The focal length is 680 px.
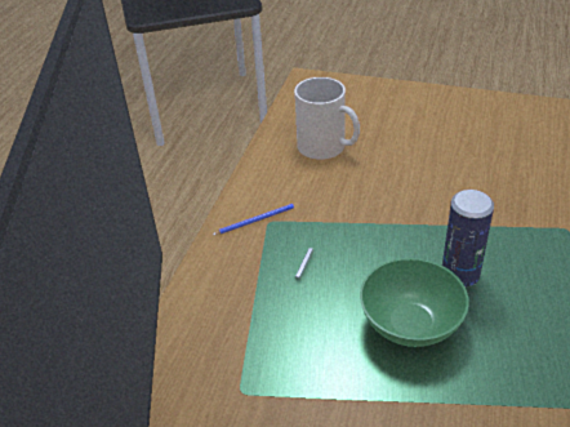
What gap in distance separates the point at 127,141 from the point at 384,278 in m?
0.406

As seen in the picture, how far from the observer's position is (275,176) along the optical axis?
3.666 ft

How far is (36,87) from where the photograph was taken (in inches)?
16.35

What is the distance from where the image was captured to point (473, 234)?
844 millimetres

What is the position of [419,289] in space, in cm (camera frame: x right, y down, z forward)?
(17.9, 10.1, 89.9)

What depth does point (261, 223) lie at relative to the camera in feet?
3.387

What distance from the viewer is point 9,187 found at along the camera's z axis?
1.126ft

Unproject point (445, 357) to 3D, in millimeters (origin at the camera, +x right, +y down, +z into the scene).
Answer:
(197, 177, 831)

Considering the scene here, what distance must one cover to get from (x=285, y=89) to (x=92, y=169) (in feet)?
2.792

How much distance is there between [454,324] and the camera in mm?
837

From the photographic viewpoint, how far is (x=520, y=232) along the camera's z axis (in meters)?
0.987

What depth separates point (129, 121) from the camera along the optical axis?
0.666 meters

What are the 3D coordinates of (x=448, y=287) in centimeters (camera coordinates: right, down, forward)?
(21.2, 9.5, 87.7)

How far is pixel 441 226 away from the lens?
1006mm
